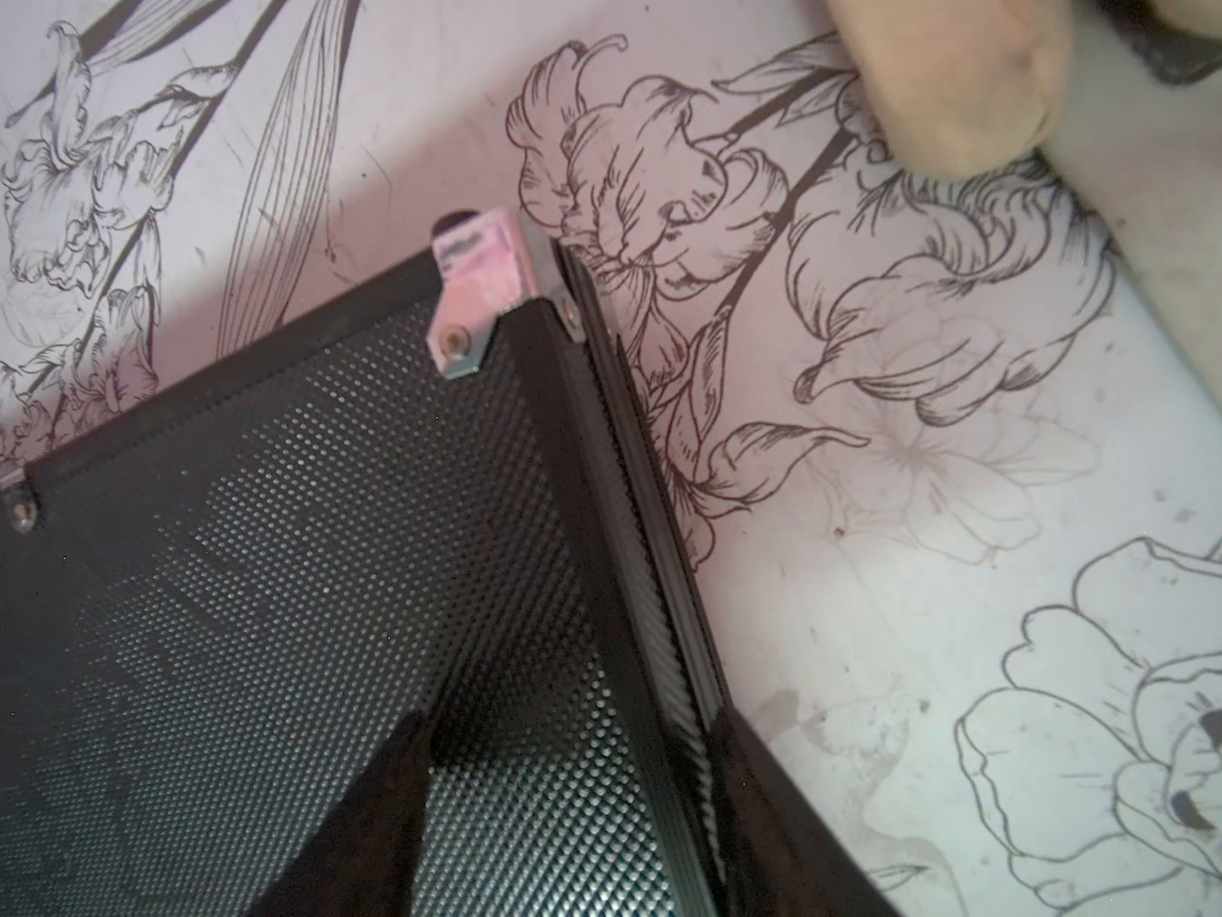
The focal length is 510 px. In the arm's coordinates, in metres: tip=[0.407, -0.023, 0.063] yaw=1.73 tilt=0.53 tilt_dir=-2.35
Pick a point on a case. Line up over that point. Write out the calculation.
Case: pixel (208, 594)
Where the gripper would land: (572, 743)
Error right in the image: about -0.083 m
Error up in the image: about 0.019 m
Image right, in the arm's axes = (cos(yaw), sin(yaw)) = (cos(1.73), sin(1.73)) = (-0.159, 0.987)
Image up, in the arm's axes = (-sin(yaw), cos(yaw)) = (-0.987, -0.159)
Move = error right * image right + error up * image up = -0.083 * (-0.159, 0.987) + 0.019 * (-0.987, -0.159) = (-0.006, -0.085) m
Goal = tip + move = (0.407, -0.023) + (-0.006, -0.085) = (0.401, -0.108) m
Length of the move = sqrt((-0.006)^2 + (-0.085)^2) = 0.085 m
Lined up to begin with (within 0.02 m)? 0.085 >= 0.02, so no
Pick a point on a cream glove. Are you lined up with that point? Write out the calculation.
Cream glove: pixel (960, 95)
Where the gripper would land: (572, 743)
Error right in the image: about 0.068 m
Error up in the image: about 0.116 m
Image right, in the arm's axes = (cos(yaw), sin(yaw)) = (cos(1.73), sin(1.73)) = (-0.159, 0.987)
Image up, in the arm's axes = (-sin(yaw), cos(yaw)) = (-0.987, -0.159)
Move = error right * image right + error up * image up = 0.068 * (-0.159, 0.987) + 0.116 * (-0.987, -0.159) = (-0.125, 0.049) m
Goal = tip + move = (0.407, -0.023) + (-0.125, 0.049) = (0.282, 0.026) m
Length of the move = sqrt((-0.125)^2 + 0.049^2) = 0.134 m
Lined up (within 0.02 m)? 0.134 >= 0.02, so no
